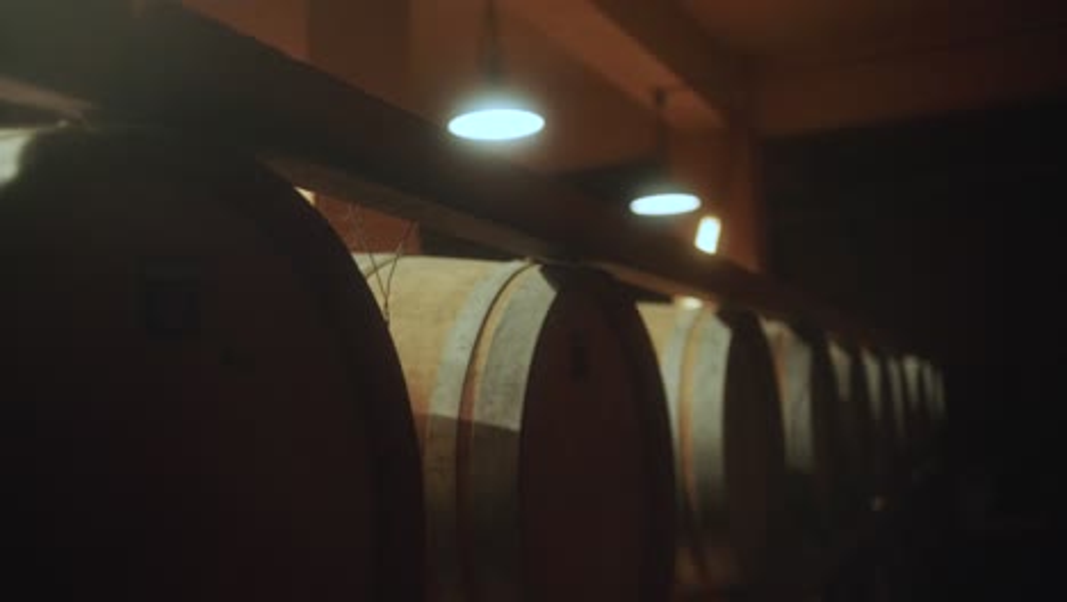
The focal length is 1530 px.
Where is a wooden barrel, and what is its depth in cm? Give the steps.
Location: (721, 443)
Opposite edges: (705, 304), (739, 587)
Size in the image = sqrt((739 - 705)^2 + (587 - 304)^2) = 285 px
Actual size: about 63.9 cm
Distance from the camera = focal length * actual size / size in the image = 1530 * 63.9 / 285 = 343.0 cm
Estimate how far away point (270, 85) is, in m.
2.46
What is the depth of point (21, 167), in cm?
233.8
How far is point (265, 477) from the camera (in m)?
2.42
